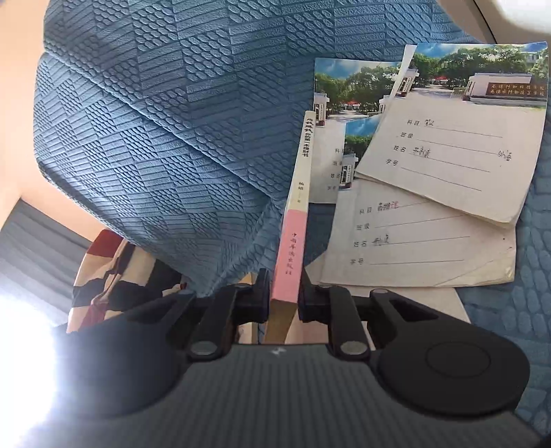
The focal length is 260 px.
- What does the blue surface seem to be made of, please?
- It seems to be made of textured, quilted fabric.
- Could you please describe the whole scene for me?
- A black gripper is at the bottom of the view, with a thin cream and pink item between its fingers. Several cream booklets or sheets, some with printed pictures of trees and buildings, lie on a blue textured fabric surface. A striped cloth and a bright patch of light are on the left.
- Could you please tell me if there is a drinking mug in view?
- No, there is no drinking mug in view.
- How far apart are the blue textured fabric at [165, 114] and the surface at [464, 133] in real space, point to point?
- 324 mm
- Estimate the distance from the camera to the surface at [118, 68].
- 240 mm
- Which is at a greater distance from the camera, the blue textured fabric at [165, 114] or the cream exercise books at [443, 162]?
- the blue textured fabric
